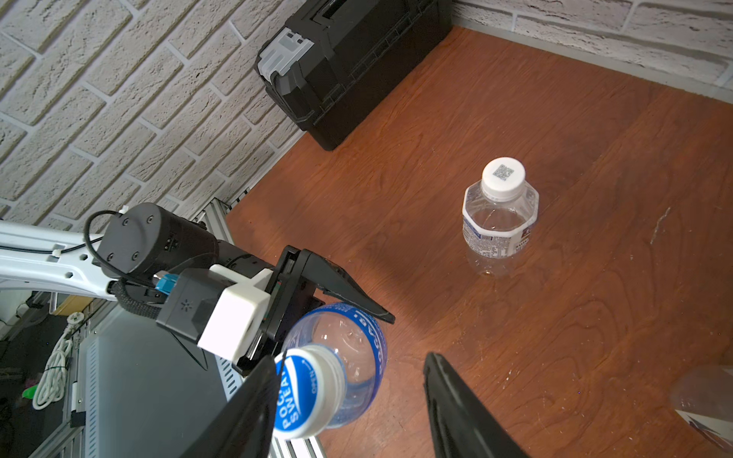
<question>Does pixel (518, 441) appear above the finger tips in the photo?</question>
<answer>no</answer>
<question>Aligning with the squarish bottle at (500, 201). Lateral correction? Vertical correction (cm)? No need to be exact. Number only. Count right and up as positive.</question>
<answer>(+12, +1)</answer>
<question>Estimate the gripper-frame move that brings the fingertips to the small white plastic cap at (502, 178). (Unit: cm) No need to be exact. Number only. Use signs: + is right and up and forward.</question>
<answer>(+12, +3, +14)</answer>
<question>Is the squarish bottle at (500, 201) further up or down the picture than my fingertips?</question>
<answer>up</answer>
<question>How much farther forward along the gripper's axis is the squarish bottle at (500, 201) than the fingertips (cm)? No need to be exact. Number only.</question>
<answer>14</answer>
